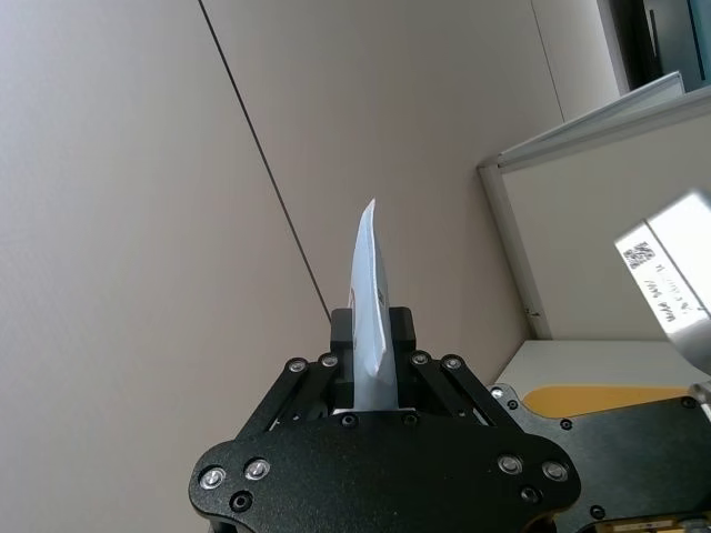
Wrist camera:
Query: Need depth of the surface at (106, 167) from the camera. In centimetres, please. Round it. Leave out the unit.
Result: 38
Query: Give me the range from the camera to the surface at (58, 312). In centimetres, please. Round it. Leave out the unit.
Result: 34
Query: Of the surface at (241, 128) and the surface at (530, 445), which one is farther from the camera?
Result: surface at (241, 128)
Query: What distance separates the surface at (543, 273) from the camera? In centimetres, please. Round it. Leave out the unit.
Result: 79
